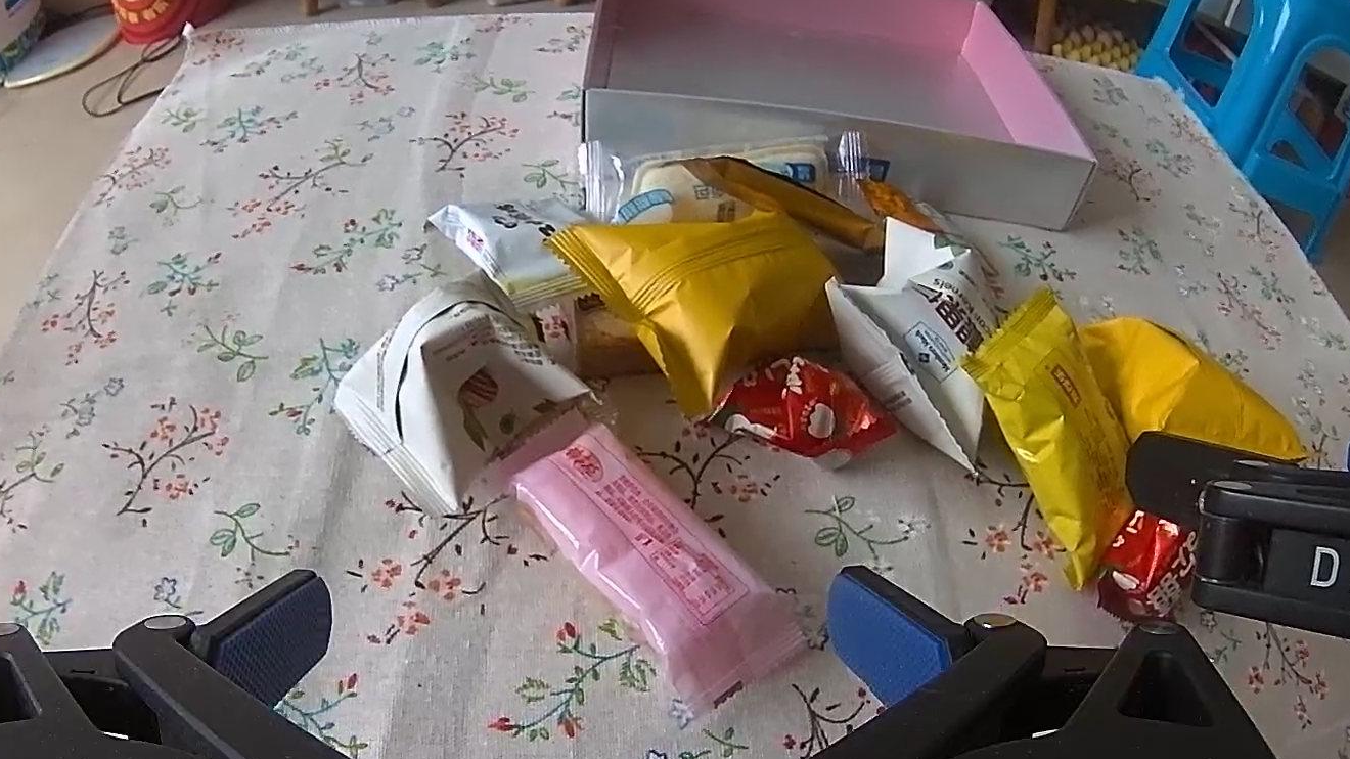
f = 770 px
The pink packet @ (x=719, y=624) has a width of 3.5 cm.
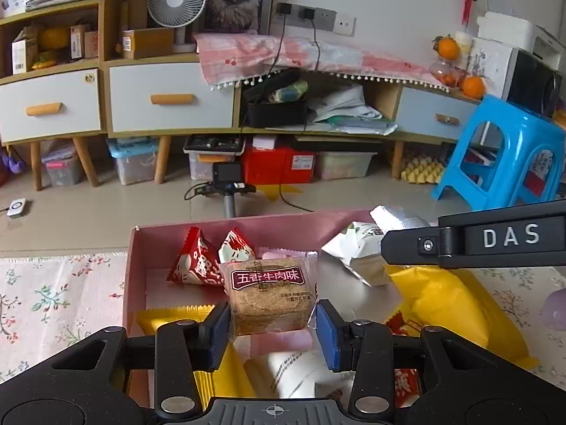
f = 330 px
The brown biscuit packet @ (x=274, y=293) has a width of 3.9 cm.
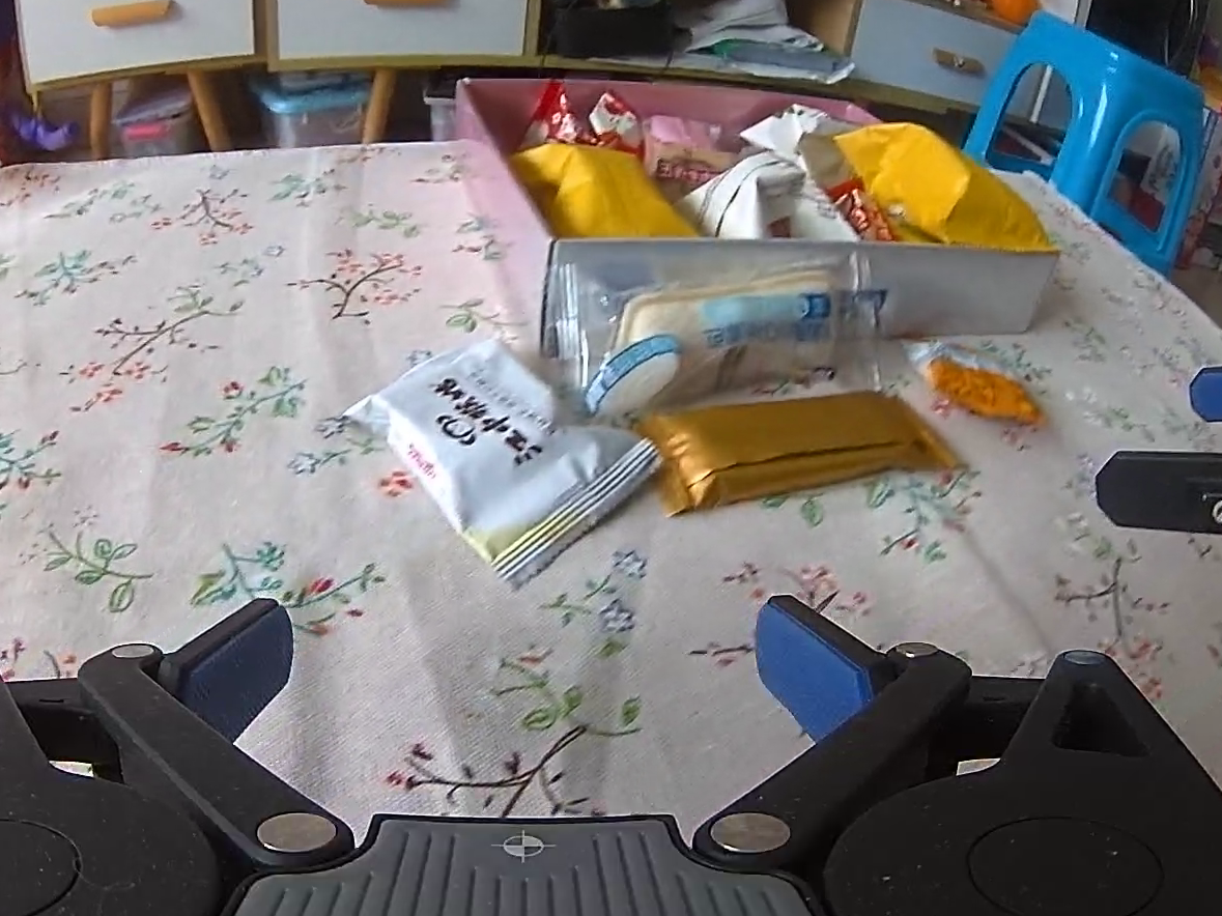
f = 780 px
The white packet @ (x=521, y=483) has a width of 4.8 cm.
